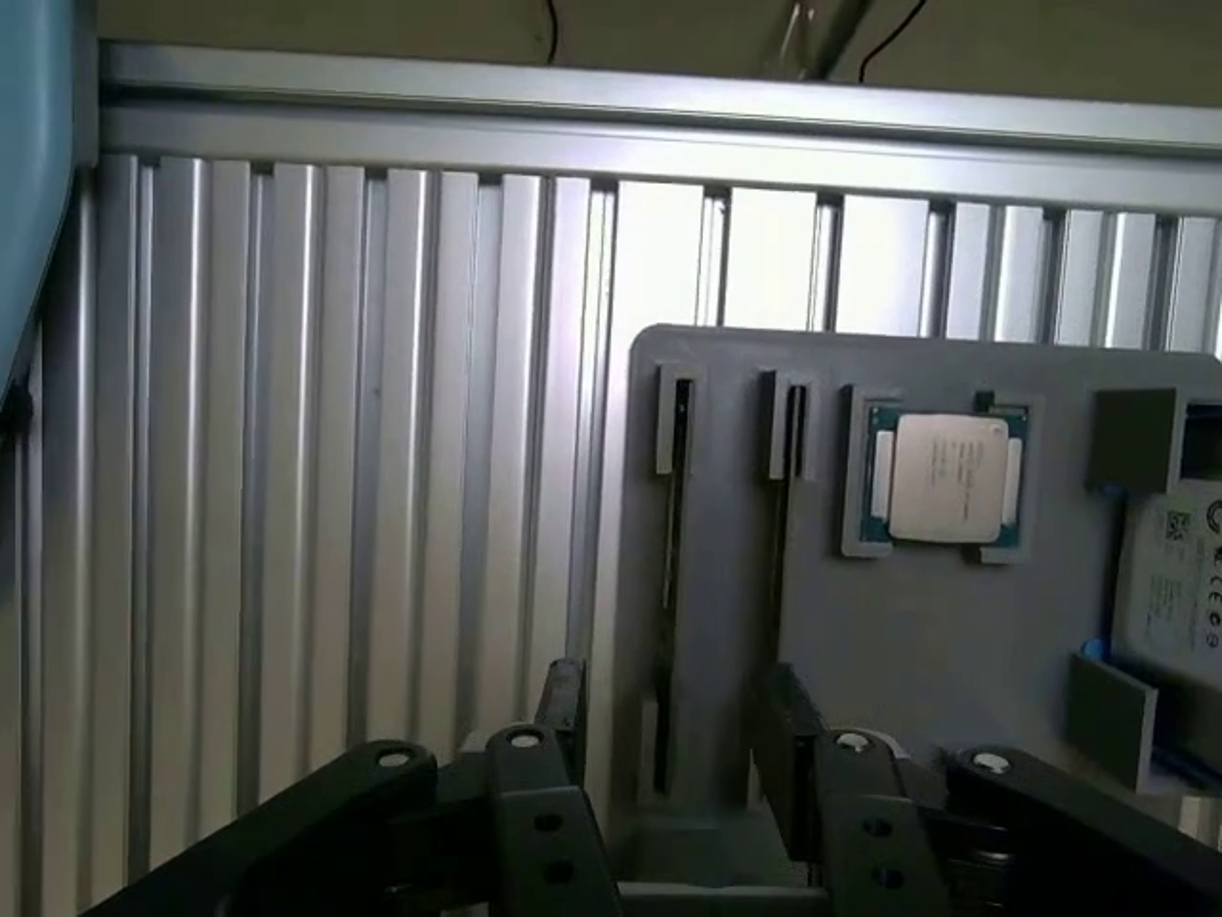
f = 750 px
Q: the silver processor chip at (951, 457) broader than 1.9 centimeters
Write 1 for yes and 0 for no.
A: 1
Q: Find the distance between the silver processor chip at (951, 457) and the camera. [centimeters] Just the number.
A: 24.6
